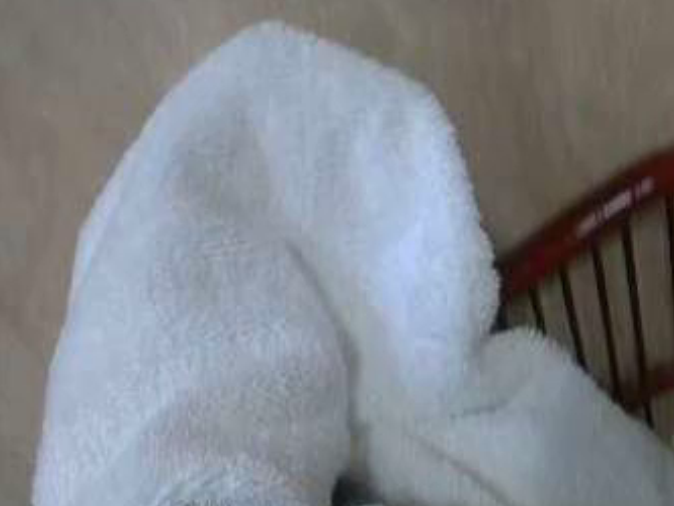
**Given point column 650, row 332 and point column 229, row 90, return the one farther from the camera.**
point column 650, row 332

**How distant is point column 610, row 292 from point column 294, row 69?**
roughly 21.8 cm

**Along the viewing direction, how far away is point column 294, row 69?**
roughly 23.7 cm

**Is point column 610, row 292 at less than 89 cm from the camera? Return a boolean.**
true

**Estimate the true distance between point column 650, row 332 and point column 229, row 90.**
roughly 27.7 cm

